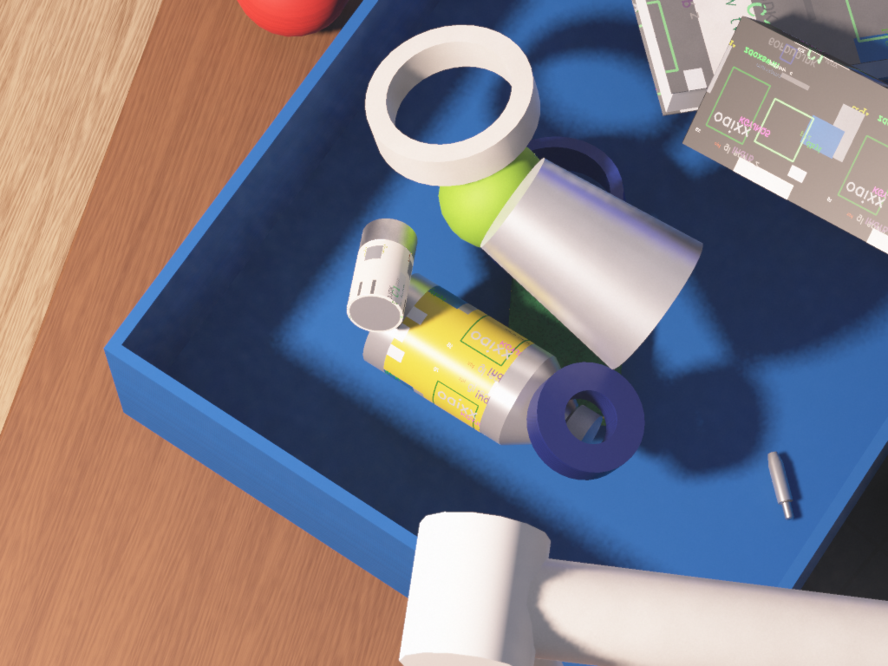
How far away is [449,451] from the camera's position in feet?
5.952

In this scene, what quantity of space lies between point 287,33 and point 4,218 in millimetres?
795

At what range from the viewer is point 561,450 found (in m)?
1.713

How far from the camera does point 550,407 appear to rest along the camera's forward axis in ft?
5.638

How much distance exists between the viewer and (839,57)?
5.853ft

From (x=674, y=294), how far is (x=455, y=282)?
0.204 meters

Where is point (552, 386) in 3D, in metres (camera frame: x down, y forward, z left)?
(0.031, 1.723, -0.062)

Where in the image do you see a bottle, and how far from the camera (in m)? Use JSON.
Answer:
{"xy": [470, 365], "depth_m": 1.745}

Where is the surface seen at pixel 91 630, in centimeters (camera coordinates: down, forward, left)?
(17.6, 178.0, 20.9)

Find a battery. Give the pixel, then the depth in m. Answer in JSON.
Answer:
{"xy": [382, 275], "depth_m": 1.729}

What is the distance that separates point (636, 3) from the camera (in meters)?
1.817

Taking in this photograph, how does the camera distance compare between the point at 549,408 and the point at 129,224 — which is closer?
the point at 549,408

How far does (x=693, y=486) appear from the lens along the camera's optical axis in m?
1.808

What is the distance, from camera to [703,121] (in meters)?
1.767

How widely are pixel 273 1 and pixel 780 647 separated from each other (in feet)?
2.411

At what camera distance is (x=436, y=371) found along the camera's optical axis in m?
1.751

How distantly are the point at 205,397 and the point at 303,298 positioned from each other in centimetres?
8.7
